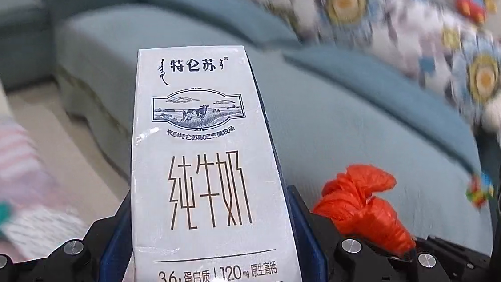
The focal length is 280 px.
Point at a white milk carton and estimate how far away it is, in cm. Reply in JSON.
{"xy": [217, 271], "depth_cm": 8.3}
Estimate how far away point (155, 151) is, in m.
0.106
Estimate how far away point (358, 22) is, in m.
0.783
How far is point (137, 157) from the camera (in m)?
0.104
